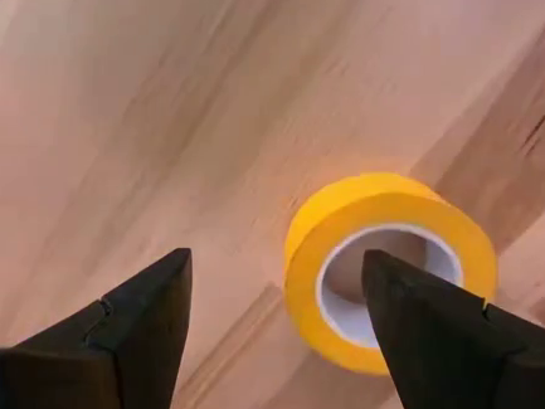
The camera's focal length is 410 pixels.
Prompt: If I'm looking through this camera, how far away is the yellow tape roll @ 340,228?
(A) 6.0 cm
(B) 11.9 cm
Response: B

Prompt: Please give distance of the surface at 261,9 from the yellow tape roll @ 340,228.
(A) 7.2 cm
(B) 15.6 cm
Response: A

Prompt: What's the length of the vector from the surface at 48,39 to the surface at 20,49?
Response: 1.1 cm

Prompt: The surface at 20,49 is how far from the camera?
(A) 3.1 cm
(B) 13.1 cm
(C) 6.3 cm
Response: B

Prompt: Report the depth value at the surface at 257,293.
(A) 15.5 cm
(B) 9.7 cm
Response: A

